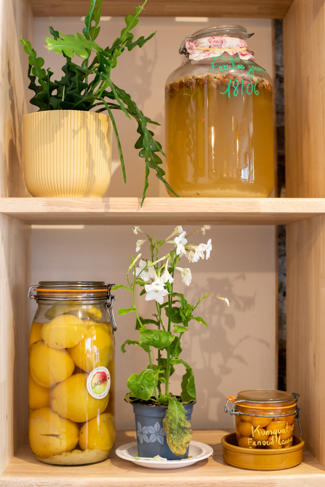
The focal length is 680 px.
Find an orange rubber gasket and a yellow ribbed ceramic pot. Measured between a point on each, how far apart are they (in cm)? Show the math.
Orange rubber gasket: pixel (69, 290), depth ≈ 99.2 cm
Yellow ribbed ceramic pot: pixel (66, 153), depth ≈ 95.8 cm
Offset across the image ≈ 19.7 cm
Depth offset = 99.2 - 95.8 = 3.4 cm
Straight-line distance = sqrt(offset across the image^2 + depth offset^2) = sqrt(19.7^2 + 3.4^2) = 20.0 cm
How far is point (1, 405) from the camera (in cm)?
96.9
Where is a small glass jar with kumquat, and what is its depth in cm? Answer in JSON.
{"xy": [264, 418], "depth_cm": 98.1}
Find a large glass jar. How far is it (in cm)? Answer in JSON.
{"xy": [72, 373], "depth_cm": 98.1}
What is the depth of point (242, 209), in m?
0.96
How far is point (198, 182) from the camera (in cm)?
100.2
